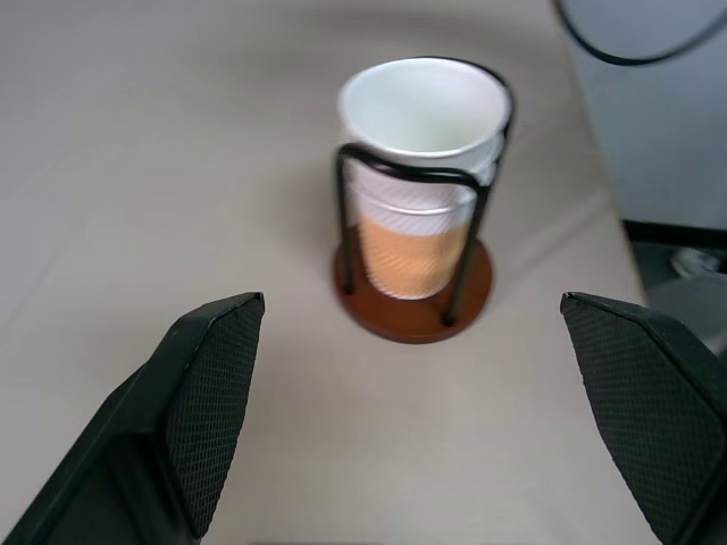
Q: please estimate depth for the stacked cups
A: 23.6 cm
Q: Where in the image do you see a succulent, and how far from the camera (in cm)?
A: no succulent in this image
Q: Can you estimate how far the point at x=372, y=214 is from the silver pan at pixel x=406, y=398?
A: no silver pan in view
